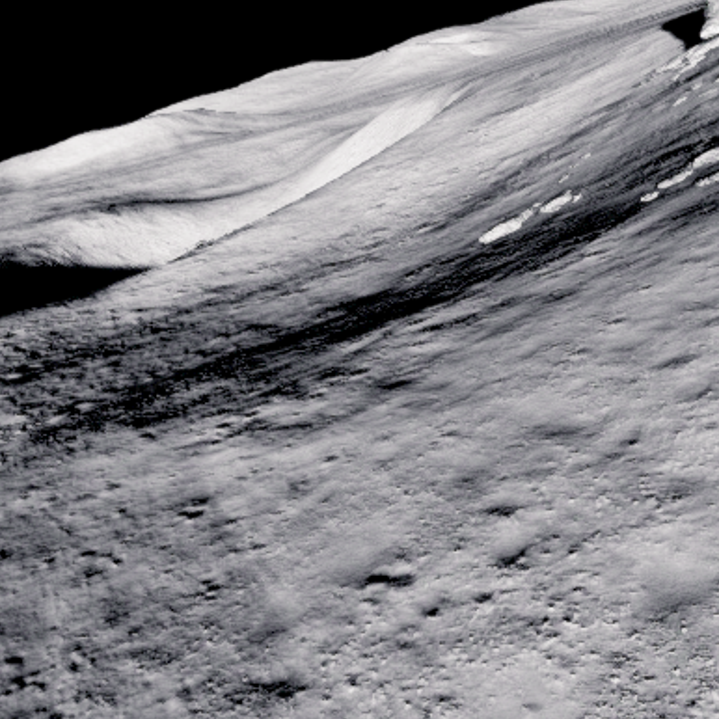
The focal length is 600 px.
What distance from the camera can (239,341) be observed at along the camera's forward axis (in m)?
29.1

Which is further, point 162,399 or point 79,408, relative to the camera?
point 79,408

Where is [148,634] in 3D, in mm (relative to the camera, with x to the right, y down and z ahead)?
(-3813, 4952, 10806)

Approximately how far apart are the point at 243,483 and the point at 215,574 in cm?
312

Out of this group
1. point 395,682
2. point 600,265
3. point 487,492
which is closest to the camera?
point 395,682

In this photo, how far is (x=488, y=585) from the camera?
27.6 ft

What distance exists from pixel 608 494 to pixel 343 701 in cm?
473

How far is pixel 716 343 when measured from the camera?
34.5 feet

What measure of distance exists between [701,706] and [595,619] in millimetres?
1440

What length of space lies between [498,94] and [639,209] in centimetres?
4712

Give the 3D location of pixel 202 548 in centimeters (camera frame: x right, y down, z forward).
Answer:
(-332, 399, 1263)

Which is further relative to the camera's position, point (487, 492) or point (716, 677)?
point (487, 492)

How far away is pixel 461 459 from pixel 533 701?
16.0ft

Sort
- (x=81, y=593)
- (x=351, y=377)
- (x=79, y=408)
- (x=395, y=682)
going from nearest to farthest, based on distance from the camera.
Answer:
(x=395, y=682) < (x=81, y=593) < (x=351, y=377) < (x=79, y=408)

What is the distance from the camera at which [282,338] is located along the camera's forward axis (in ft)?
87.7

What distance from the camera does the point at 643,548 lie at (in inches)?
307

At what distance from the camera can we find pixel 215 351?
28933 mm

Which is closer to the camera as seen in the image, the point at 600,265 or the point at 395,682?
the point at 395,682

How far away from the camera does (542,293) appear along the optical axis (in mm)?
16254

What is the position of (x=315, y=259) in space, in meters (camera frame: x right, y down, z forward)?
(-3.11, -7.08, 42.29)

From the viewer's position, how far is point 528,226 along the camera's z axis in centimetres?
2475

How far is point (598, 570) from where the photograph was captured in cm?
783

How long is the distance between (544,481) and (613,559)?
1.97 m
